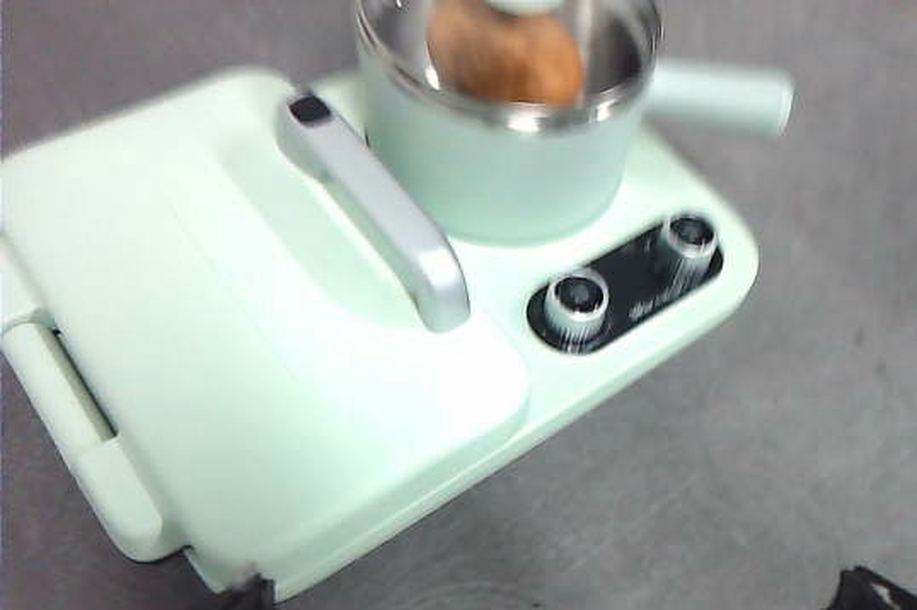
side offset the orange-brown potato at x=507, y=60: 27 millimeters left
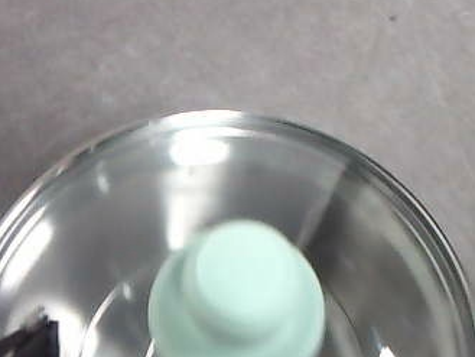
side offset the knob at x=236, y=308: 14 millimeters left
